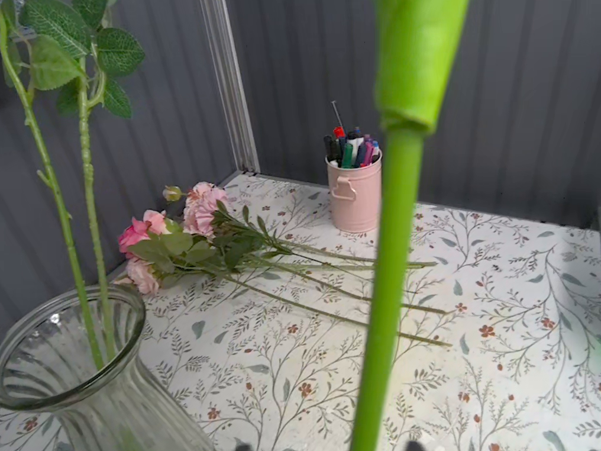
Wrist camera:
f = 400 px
Find out if the point at (525, 287) is farther than 30 inches from the camera
Write 1 for yes and 0 for no. 0
The point at (301, 203) is how far from the camera, in inches? 31.2 inches.
The point at (458, 192) or the point at (592, 112): which one is farther away from the camera? The point at (458, 192).
I'm wondering how far the point at (320, 269) is from the point at (525, 287). In inches, please. 11.7 inches.
Depth-wise, which is further back, the point at (464, 418) or the point at (112, 159)? The point at (112, 159).
